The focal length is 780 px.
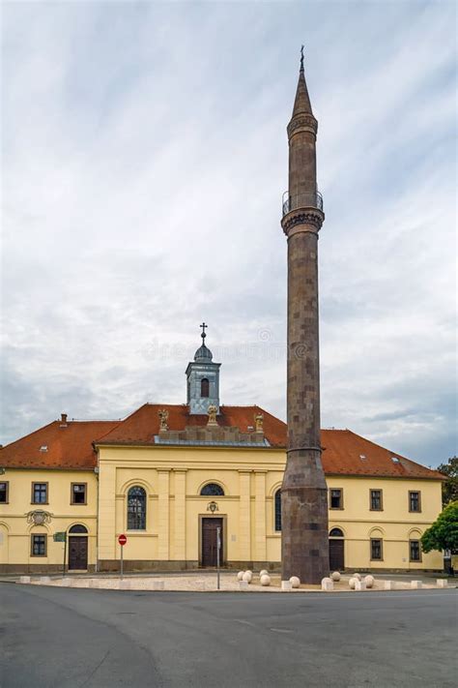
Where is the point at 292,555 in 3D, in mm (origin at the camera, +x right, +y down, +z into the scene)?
(2640, 8827, 32469)

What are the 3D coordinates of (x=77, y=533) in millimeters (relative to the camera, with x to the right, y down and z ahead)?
(-8882, 11124, 45719)

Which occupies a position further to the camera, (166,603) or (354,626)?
(166,603)

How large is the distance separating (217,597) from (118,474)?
67.2 ft

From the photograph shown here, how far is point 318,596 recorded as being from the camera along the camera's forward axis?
2717 centimetres

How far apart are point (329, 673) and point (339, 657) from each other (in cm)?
150

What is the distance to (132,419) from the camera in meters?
48.9

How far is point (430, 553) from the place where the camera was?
4875 cm

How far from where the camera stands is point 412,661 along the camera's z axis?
42.3 ft

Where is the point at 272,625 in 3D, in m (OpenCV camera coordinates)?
(0.97, 6.23, 17.23)

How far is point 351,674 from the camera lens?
11.5 meters

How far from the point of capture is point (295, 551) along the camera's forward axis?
32375mm

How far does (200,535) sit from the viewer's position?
45.4 meters

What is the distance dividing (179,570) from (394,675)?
1345 inches

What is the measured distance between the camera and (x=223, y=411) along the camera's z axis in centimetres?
5181

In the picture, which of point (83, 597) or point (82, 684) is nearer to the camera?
point (82, 684)

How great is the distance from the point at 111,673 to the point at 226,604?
40.0 feet

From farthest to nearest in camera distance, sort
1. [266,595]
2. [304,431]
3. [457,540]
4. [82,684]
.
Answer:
[457,540], [304,431], [266,595], [82,684]

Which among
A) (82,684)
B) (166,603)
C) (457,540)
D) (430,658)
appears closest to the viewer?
(82,684)

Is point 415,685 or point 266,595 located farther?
point 266,595

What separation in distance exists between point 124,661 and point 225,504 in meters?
34.4

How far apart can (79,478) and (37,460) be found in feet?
9.30

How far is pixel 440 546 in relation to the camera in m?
45.3
